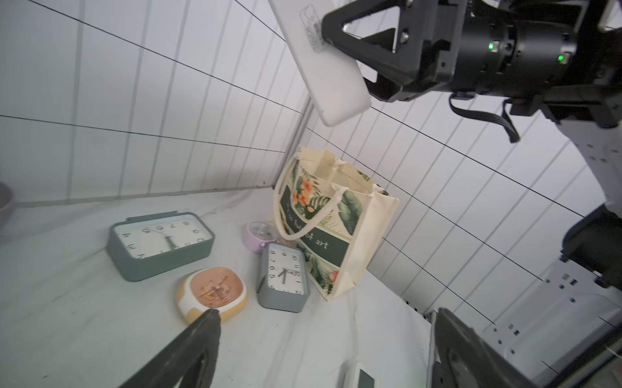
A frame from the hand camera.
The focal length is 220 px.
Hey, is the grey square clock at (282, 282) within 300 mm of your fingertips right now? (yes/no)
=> no
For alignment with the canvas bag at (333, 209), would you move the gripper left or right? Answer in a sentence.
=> Relative to my fingers, the canvas bag at (333, 209) is on my right.
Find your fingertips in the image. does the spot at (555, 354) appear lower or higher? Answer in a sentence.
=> In the image, the spot at (555, 354) appears lower than the fingertips.
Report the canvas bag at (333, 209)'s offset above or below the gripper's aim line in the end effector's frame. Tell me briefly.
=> Shift 156 mm down.
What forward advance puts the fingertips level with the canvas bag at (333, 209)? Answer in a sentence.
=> Only counting the approach direction, the canvas bag at (333, 209) is forward of the fingertip plane by 354 mm.
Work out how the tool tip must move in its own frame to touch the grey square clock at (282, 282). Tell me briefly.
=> Shift 80 mm left, 257 mm down and 255 mm forward.
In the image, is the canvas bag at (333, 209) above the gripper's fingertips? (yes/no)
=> Yes.
